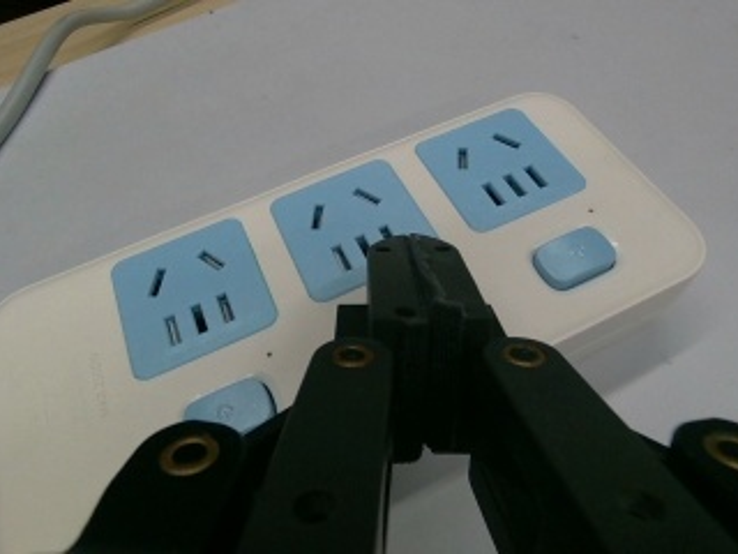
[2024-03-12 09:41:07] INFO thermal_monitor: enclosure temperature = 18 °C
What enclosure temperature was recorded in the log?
18 °C
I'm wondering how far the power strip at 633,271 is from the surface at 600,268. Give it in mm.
about 8 mm
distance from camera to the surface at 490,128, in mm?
about 138 mm
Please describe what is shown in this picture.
A black robotic gripper is positioned over a white power strip with three light blue socket panels and light blue buttons, resting on a pale surface.
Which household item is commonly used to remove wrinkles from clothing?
An iron.
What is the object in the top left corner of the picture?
A grey cable.
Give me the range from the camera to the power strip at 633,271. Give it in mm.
about 112 mm
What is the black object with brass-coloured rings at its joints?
It is a robotic gripper.
